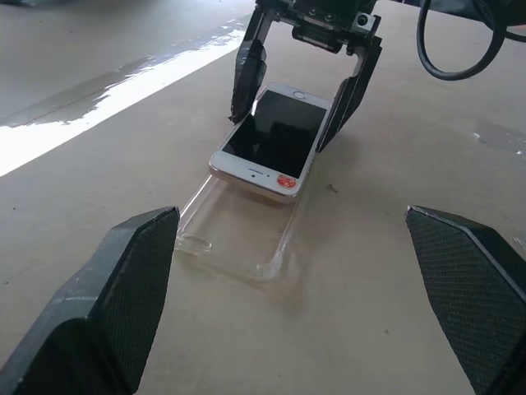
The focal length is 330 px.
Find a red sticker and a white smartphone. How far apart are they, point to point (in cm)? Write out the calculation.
Red sticker: at (285, 181), depth: about 19.3 cm
White smartphone: at (265, 156), depth: about 20.5 cm
Gap in the image plane: about 2.0 cm
Depth gap = 20.5 - 19.3 = 1.2 cm
Distance = sqrt(gap in the image plane^2 + depth gap^2) = sqrt(2.0^2 + 1.2^2) = 2.3 cm
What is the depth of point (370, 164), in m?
0.23
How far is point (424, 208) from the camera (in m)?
0.10
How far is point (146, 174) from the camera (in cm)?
19.7
